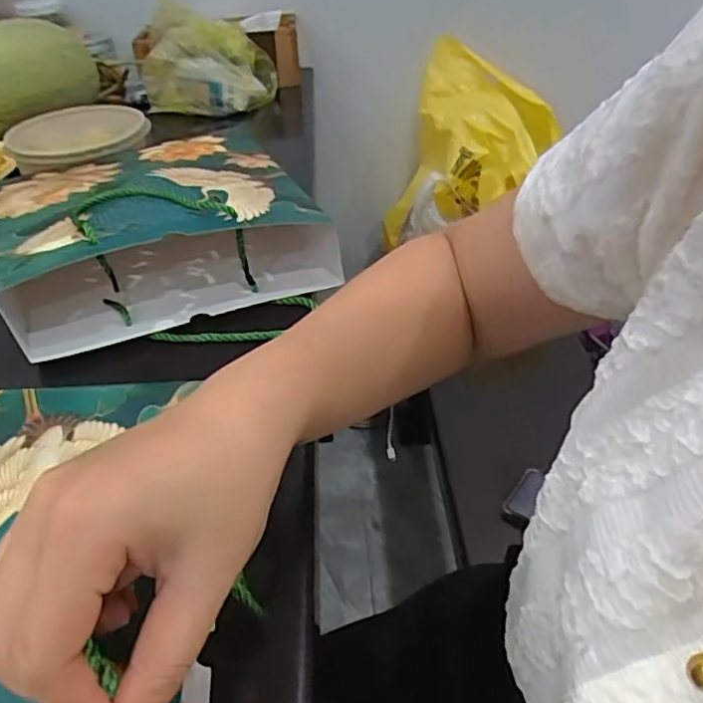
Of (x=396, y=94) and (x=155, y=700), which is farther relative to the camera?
(x=396, y=94)

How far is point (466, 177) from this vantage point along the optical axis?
1.023 meters

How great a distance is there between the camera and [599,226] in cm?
26.5

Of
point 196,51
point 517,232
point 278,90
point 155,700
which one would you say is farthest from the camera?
point 278,90

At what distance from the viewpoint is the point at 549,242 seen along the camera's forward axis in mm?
300

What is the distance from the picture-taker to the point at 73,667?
17.2 centimetres

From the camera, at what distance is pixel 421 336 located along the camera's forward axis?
34.3cm

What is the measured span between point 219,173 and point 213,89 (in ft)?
1.366

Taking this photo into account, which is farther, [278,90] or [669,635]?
[278,90]

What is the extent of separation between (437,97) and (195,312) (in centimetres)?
74.0

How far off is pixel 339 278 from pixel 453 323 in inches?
7.16

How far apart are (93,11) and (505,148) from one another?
2.369 feet

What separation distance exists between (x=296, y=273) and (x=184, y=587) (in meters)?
0.376

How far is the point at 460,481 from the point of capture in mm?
772

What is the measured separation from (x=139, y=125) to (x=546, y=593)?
0.575m

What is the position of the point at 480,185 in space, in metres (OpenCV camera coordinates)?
(0.208, -0.270, 1.038)

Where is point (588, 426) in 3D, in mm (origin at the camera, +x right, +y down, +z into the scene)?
(100, 32, 267)

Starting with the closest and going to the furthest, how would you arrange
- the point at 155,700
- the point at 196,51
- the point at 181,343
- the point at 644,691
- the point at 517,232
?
the point at 155,700 → the point at 644,691 → the point at 517,232 → the point at 181,343 → the point at 196,51

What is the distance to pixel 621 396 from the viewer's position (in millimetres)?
253

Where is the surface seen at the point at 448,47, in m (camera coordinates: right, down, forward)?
(0.159, -0.506, 1.065)

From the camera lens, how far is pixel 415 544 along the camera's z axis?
3.747 feet

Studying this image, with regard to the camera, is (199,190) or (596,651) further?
(199,190)

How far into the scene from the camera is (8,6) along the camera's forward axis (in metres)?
0.972
